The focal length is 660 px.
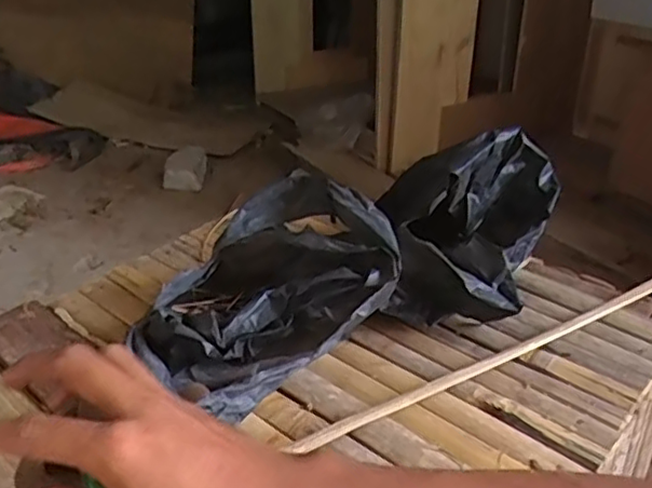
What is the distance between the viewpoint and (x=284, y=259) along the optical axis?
535 millimetres

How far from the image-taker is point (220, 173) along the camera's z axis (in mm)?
1978

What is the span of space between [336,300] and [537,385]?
0.162m

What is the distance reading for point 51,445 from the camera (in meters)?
0.304

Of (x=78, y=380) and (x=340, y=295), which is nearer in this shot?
(x=78, y=380)

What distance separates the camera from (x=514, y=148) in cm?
61.5

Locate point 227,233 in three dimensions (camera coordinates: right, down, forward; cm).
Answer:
(-8.4, -0.9, 56.5)

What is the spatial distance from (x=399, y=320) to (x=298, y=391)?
0.112m

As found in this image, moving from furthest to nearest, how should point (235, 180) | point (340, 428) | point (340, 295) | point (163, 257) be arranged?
point (235, 180) > point (163, 257) > point (340, 295) > point (340, 428)

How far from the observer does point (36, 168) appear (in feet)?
6.857

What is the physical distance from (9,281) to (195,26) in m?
1.504

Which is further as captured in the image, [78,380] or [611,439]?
[611,439]

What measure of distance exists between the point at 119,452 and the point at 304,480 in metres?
0.086

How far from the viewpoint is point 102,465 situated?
0.297 m

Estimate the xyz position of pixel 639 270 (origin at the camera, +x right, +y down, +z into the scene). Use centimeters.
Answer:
(64.1, 5.4, 135.4)

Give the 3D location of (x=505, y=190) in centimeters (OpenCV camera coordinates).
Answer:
(17.0, -5.1, 62.8)

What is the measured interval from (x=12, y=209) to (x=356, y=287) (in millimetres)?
1592

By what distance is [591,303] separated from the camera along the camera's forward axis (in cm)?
57.1

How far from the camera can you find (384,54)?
184.0 cm

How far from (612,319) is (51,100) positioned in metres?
2.489

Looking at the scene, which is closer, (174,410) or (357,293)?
(174,410)

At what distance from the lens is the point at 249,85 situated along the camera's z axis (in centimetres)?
261.7

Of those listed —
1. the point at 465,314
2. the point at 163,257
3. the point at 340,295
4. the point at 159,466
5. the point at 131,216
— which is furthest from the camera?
the point at 131,216
